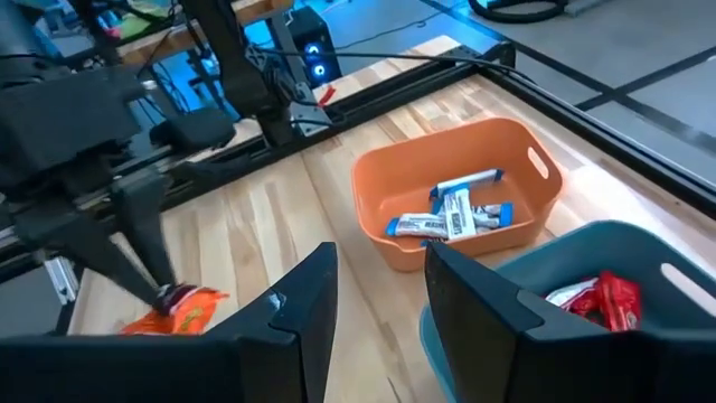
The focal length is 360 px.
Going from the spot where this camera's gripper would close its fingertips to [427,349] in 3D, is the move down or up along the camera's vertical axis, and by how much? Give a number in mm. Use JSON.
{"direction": "down", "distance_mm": 91}

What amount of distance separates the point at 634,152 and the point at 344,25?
3203mm

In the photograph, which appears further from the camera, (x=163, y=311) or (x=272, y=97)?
(x=272, y=97)

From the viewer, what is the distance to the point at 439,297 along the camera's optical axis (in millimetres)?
94

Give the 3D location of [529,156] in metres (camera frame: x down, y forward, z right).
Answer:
(-0.049, 0.408, 0.196)

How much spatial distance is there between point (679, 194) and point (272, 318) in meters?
0.482

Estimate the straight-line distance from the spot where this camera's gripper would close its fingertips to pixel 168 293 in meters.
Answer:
0.168

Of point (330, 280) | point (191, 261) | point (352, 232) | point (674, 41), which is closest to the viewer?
point (330, 280)

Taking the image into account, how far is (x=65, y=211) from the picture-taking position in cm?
18.5

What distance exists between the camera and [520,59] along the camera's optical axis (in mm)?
2117

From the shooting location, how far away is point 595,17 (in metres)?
2.231

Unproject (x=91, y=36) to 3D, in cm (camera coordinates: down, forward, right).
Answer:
(-62.7, 137.6, -101.5)

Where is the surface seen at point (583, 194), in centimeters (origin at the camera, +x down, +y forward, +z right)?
(-0.7, 41.8, 26.4)

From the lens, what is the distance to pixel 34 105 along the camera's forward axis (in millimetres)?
148

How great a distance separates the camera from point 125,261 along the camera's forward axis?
0.207 meters

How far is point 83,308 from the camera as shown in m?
0.495

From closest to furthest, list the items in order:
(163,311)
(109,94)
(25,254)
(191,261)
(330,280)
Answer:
(330,280) → (109,94) → (163,311) → (191,261) → (25,254)

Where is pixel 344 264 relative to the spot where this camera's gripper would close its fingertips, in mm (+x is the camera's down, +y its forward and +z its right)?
(59, 328, -25)

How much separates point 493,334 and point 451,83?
636mm

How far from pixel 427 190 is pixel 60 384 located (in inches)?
18.15

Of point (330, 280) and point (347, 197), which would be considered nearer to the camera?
point (330, 280)

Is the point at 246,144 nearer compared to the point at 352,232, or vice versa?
the point at 352,232

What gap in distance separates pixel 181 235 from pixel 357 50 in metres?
2.561

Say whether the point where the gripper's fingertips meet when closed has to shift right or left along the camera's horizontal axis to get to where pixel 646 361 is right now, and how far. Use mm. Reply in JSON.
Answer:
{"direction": "right", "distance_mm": 20}

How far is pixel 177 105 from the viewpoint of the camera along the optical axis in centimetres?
155.4

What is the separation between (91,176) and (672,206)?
0.513 meters

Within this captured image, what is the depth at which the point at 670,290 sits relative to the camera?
28.2 centimetres
